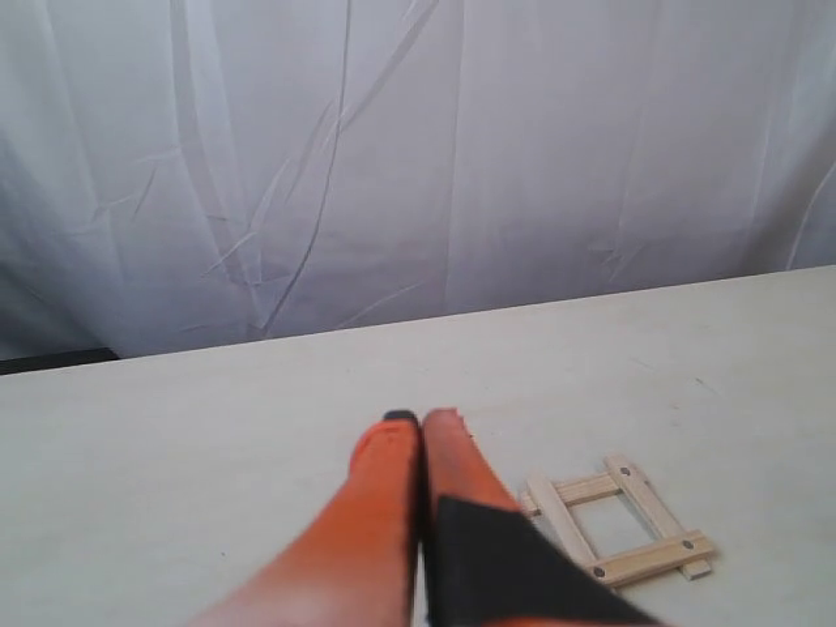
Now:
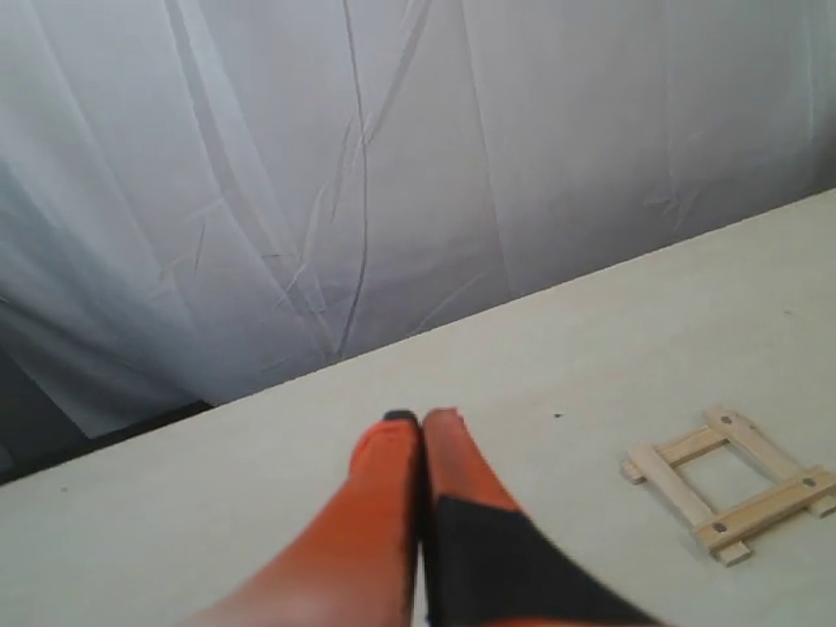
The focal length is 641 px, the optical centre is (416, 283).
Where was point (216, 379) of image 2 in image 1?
[130, 330]
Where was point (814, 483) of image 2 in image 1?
[692, 546]
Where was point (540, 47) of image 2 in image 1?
[527, 78]
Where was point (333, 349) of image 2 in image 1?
[259, 324]
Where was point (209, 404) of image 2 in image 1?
[116, 353]
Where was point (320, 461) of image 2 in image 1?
[226, 436]
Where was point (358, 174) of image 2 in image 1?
[324, 157]
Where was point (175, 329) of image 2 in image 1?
[99, 270]
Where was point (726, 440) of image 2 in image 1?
[621, 490]
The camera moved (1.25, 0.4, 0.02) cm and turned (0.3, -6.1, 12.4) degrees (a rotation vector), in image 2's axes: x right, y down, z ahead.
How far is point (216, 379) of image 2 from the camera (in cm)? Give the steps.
In image 1: (130, 330)
Lens distortion: small
Corrected for the turn = (130, 330) rotated by (-0.3, 6.1, -12.4) degrees = (224, 382)
Parallax in x = 224 - 216 = 8 px, too small to triangulate
Depth by eye ~ 84.5 cm
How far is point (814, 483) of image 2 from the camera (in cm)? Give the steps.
In image 1: (692, 546)
Lens distortion: small
Corrected for the turn = (692, 546) rotated by (-0.3, 6.1, -12.4) degrees = (832, 488)
Parallax in x = 832 - 814 = 18 px
Pixels from centre = 832 - 416 = 416 px
Depth = (focal length * move right - pixels from centre * move ahead) / parallax = (641 * 1.25 - 416 * 0.02) / 18 = (801.25 - 8.32) / 18 = 792.93 / 18 = 44.1 cm
